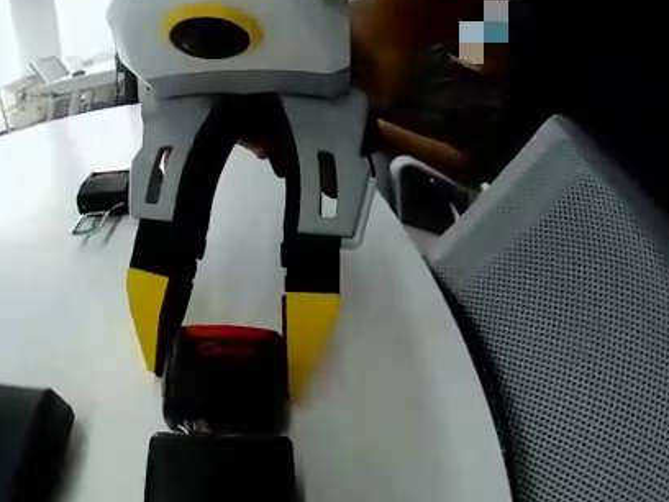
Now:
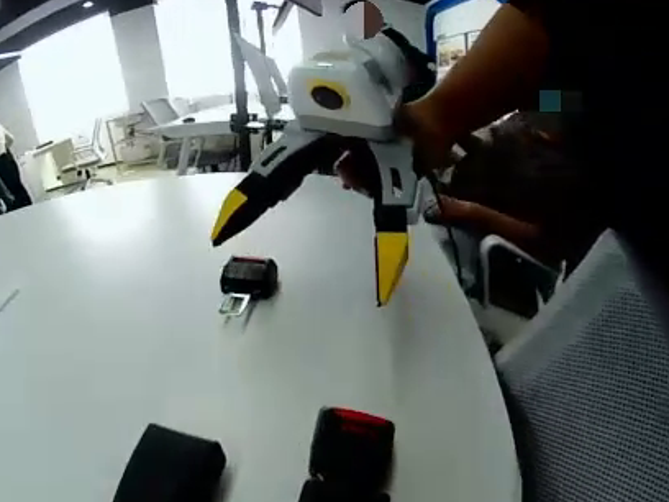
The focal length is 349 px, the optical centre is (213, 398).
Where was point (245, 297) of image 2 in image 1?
[104, 214]
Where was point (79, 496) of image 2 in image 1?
out of view
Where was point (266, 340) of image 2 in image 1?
[125, 256]
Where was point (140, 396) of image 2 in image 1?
out of view
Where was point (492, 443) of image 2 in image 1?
[440, 351]
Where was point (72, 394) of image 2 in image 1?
out of view
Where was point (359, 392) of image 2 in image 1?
[252, 301]
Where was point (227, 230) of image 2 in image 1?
moved
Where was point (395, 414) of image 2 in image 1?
hidden
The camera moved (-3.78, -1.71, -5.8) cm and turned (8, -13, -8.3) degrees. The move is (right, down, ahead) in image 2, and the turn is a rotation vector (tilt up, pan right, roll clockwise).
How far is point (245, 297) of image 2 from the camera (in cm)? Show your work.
Match in image 1: (104, 214)
Lens distortion: too large to triangulate
Depth ≈ 31.4 cm
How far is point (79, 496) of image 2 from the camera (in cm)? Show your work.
Match in image 1: out of view, so can't triangulate
Depth ≈ 21.8 cm
